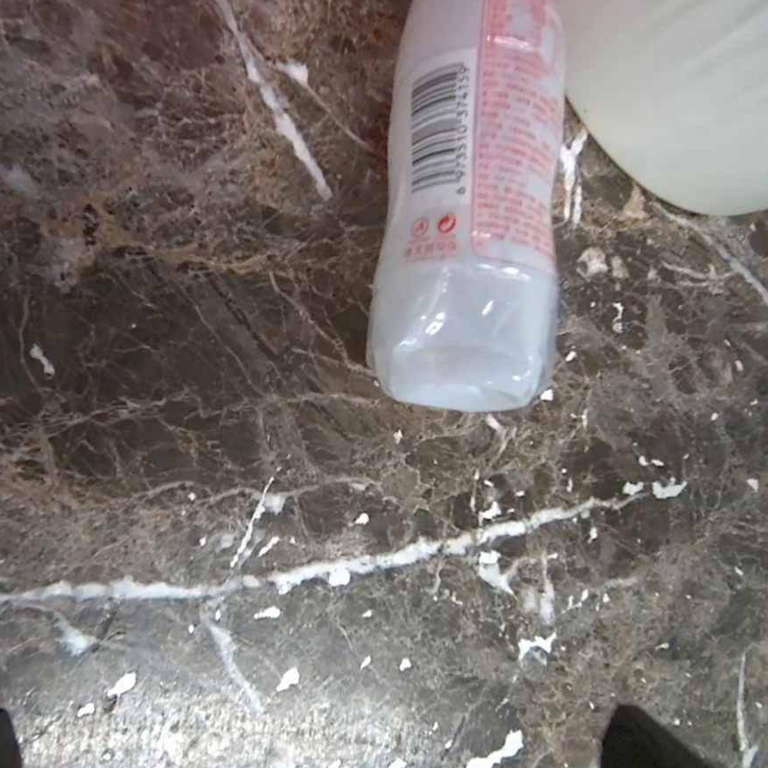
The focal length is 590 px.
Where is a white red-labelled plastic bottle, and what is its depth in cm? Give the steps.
Pixel: (466, 276)
Endpoints: (388, 140), (557, 154)
Apparent span = sqrt((557 - 388)**2 + (154 - 140)**2) = 170 px
Physical span ~ 5.0 cm
Depth = focal length * physical span / apparent span = 590 * 5.0 / 170 = 17.4 cm
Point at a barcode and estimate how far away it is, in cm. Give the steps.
Pixel: (442, 85)
Endpoints: (438, 185), (439, 66)
Apparent span = sqrt((439 - 438)**2 + (185 - 66)**2) = 119 px
Physical span ~ 3.5 cm
Depth = focal length * physical span / apparent span = 590 * 3.5 / 119 = 17.4 cm
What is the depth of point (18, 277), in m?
0.17
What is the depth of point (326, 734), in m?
0.21
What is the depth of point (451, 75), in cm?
17.6
